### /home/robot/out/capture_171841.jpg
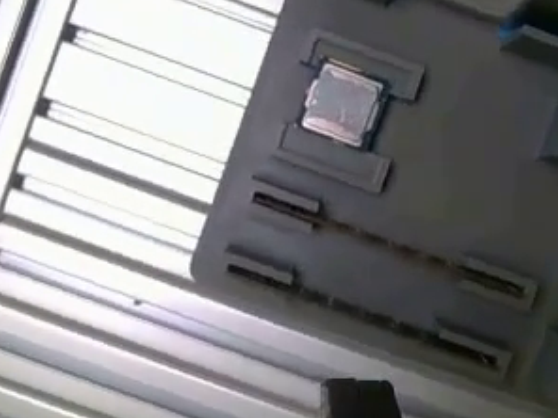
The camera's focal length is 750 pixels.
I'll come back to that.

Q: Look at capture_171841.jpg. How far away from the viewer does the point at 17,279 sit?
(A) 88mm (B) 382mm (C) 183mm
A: (B)
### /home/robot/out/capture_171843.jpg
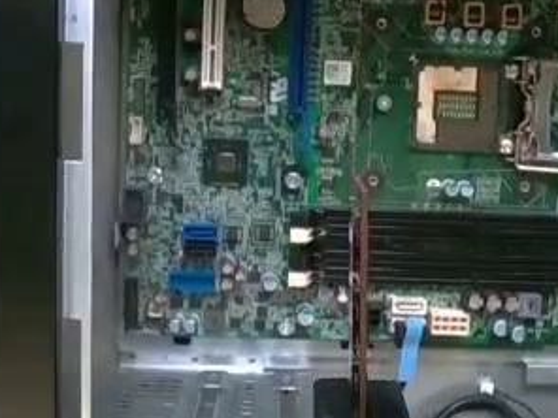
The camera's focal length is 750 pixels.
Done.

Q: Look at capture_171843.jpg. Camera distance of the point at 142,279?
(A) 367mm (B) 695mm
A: (A)
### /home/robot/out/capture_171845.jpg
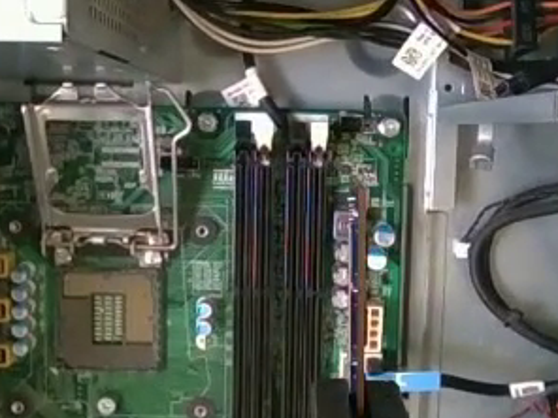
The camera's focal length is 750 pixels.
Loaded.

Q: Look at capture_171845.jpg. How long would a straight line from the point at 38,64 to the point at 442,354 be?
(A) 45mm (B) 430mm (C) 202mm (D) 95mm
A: (C)
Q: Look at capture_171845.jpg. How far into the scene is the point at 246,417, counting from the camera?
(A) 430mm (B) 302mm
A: (B)
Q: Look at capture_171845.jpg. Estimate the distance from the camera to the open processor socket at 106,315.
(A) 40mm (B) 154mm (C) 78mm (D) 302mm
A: (D)
